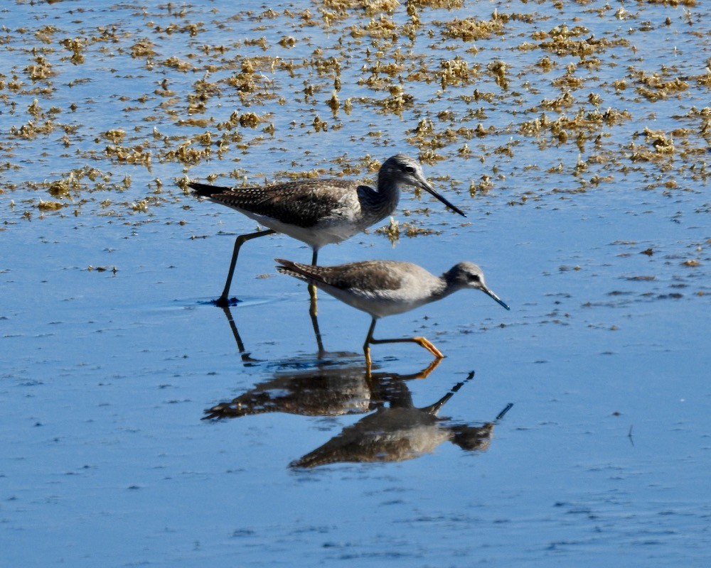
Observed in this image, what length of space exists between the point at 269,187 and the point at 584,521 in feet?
30.4

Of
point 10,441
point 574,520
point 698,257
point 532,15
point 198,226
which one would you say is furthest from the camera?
point 532,15

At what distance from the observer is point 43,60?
35062mm

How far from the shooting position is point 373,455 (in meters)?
15.1

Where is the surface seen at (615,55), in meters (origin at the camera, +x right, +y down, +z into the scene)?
(3.52, -3.10, 32.78)

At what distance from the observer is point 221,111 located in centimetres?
3070

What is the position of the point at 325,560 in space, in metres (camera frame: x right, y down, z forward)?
(-0.16, 1.46, 12.73)

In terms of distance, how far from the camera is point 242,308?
20687 millimetres

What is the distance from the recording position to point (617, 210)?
23250mm

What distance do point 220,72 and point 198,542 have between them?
20.8 metres

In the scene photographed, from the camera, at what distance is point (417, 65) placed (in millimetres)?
32906

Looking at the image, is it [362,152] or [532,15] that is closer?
[362,152]

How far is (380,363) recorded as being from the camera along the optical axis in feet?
59.9

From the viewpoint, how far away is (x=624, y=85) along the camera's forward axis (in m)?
30.3

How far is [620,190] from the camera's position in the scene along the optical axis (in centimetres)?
2428

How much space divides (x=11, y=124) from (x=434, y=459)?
55.0 feet

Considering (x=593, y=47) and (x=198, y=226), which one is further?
(x=593, y=47)

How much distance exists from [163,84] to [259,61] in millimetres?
2016

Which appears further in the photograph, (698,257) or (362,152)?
(362,152)

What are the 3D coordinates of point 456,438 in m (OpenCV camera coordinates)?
(0.64, 0.99, 15.45)

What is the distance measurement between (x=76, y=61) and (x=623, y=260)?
16.2 meters

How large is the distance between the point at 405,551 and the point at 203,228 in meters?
11.9

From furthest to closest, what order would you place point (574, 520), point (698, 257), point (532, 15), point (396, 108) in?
point (532, 15) → point (396, 108) → point (698, 257) → point (574, 520)
